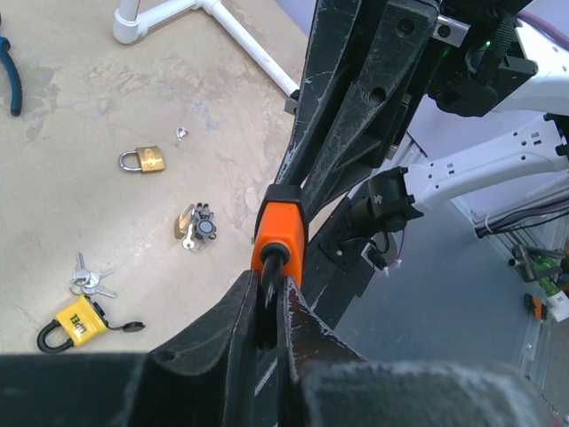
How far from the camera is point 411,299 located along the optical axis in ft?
2.28

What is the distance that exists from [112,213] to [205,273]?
0.14 metres

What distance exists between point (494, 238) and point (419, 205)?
18.10 inches

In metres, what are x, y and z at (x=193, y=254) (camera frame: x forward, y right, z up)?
(0.530, -0.126, -0.057)

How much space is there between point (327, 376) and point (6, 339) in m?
0.48

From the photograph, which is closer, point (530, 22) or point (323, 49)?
point (323, 49)

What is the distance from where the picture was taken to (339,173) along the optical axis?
0.702 feet

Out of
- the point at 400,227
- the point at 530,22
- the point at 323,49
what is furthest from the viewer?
the point at 400,227

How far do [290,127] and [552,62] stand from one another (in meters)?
0.45

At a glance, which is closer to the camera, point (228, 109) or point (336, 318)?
point (336, 318)

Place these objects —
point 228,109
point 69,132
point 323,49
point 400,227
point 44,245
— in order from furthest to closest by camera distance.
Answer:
point 228,109
point 400,227
point 69,132
point 44,245
point 323,49

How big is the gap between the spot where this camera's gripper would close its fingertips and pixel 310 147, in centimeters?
7.9

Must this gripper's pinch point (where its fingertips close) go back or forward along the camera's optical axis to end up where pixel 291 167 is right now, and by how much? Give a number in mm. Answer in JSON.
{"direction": "forward", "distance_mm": 47}

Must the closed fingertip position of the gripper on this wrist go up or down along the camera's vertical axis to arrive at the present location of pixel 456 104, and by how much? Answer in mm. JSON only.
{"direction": "up", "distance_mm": 114}

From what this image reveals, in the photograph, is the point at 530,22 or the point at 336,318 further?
the point at 336,318

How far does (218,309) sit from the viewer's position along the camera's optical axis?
10.4 cm

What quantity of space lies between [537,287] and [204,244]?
2.678 ft

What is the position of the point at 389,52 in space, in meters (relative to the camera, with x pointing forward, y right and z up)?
(0.179, 0.050, 0.076)

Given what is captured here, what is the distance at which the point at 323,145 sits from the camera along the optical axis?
0.19 m

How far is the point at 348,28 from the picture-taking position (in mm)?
184

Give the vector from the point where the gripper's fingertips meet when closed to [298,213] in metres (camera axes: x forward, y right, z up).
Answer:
(0.012, 0.012, 0.026)

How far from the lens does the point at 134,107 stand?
0.56 meters

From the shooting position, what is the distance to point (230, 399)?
0.237 ft

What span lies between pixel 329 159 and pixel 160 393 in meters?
0.16

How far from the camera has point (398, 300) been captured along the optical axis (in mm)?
678

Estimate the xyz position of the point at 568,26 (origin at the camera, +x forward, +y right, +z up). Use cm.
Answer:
(59.7, 45.2, 29.8)

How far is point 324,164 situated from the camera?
193 mm
